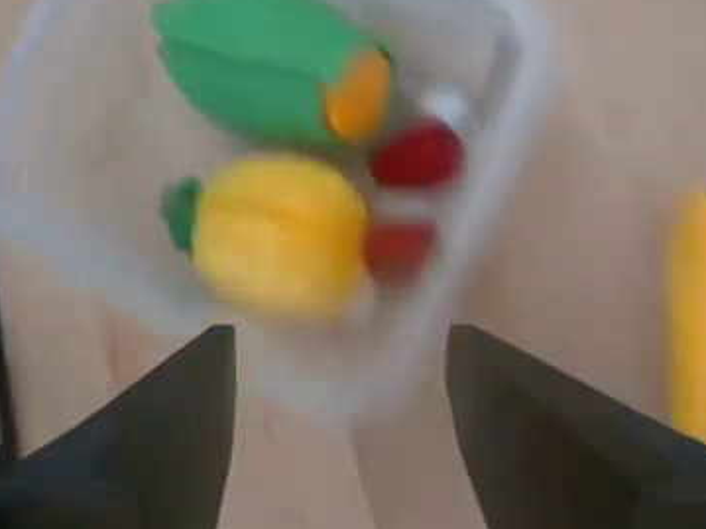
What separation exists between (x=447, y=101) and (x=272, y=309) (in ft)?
0.276

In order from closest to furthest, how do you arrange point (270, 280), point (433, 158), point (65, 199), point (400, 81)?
point (270, 280) < point (433, 158) < point (400, 81) < point (65, 199)

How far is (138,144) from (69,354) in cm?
8.9

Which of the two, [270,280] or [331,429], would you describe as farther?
[331,429]

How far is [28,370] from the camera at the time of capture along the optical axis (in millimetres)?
255

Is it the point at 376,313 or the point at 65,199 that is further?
the point at 65,199

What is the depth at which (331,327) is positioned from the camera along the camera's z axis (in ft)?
0.692

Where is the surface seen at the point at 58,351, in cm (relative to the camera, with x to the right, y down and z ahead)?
(-12.0, 3.5, 25.1)

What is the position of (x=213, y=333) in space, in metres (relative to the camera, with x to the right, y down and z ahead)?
(-0.022, 0.011, 0.101)

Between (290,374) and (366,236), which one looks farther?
(290,374)

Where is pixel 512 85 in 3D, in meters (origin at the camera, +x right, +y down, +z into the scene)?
(0.049, -0.056, 0.203)

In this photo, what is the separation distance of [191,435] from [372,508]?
143 mm

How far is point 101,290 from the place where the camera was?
24.7 centimetres

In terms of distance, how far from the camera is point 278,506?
21.3 centimetres

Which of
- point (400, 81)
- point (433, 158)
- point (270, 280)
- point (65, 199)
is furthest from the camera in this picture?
point (65, 199)

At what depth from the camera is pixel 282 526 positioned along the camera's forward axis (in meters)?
0.212

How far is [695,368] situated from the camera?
0.170 meters

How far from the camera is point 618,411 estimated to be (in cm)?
7.7

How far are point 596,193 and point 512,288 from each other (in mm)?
36

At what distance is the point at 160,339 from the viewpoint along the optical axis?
235 millimetres

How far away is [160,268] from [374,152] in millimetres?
94

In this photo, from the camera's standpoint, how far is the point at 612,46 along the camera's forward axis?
0.636 feet

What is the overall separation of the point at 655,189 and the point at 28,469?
17.6 centimetres
